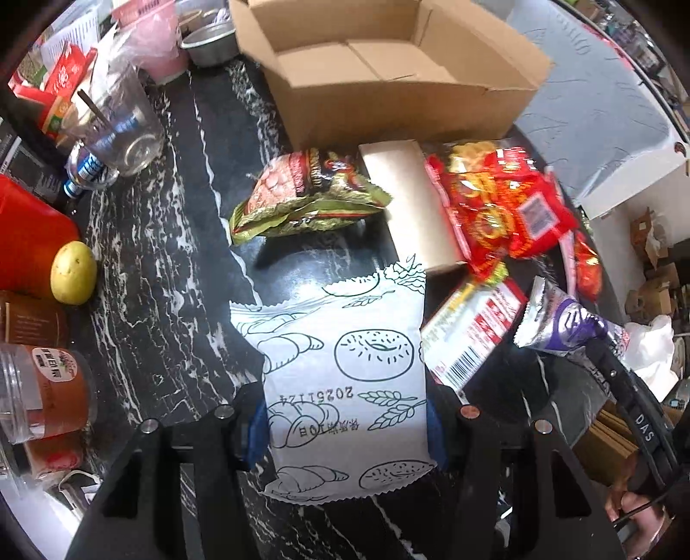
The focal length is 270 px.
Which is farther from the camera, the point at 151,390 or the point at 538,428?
the point at 151,390

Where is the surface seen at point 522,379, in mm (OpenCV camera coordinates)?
(149, 74, 177)

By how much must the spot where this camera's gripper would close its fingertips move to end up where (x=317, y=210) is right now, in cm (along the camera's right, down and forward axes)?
(-1.6, -8.4, 2.3)

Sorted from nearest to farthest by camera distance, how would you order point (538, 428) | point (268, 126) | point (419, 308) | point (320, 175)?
1. point (538, 428)
2. point (419, 308)
3. point (320, 175)
4. point (268, 126)

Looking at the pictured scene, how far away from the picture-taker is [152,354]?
0.17 metres

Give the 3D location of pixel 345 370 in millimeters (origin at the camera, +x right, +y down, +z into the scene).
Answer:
(0, 27, 87)

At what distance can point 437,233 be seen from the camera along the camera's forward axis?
15.4cm

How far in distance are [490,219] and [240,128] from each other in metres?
0.23

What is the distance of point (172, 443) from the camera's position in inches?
2.40

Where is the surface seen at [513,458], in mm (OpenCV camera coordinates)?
(56, 55, 60)

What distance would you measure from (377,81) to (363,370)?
0.16 meters

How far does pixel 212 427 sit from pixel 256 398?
2.2cm

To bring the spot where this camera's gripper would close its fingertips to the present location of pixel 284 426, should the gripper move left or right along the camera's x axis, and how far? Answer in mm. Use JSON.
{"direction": "left", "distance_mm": 21}

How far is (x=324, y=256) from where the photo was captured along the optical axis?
0.19 meters

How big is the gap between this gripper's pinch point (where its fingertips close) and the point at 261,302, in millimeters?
79

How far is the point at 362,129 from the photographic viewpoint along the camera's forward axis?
16.6cm

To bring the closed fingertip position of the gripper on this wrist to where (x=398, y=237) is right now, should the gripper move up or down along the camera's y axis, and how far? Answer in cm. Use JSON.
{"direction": "up", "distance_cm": 6.7}

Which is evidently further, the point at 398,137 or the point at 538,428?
the point at 398,137

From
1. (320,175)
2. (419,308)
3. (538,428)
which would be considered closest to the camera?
(538,428)

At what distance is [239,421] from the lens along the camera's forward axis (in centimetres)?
7.4

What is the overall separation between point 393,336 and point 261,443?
5.9 cm

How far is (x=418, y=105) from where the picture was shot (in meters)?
0.15

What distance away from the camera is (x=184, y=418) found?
0.518 feet

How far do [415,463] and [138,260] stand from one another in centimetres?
24.4

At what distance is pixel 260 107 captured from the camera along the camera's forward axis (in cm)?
21.4

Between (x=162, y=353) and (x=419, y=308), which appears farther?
(x=162, y=353)

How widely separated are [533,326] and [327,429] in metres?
0.19
